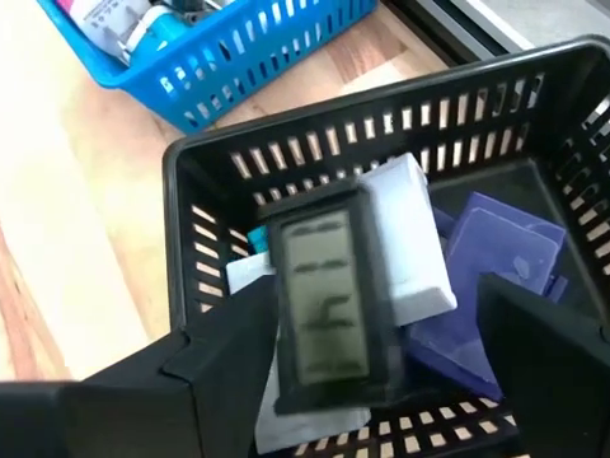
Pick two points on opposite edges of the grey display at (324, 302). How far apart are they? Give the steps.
True size ≈ 4.8 cm
Endpoints: (313, 218), (335, 380)
Size in the image = √((335 − 313)² + (380 − 218)²) = 163 px
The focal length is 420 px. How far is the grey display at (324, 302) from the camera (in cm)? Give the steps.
Depth = focal length × true size ÷ size in the image = 420 × 4.8 ÷ 163 = 12.4 cm
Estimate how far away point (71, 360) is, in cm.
16.9
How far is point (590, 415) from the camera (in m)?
0.064
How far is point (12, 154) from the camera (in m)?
0.216
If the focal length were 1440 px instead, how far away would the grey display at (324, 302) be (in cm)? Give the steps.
Depth = focal length × true size ÷ size in the image = 1440 × 4.8 ÷ 163 = 42.4 cm
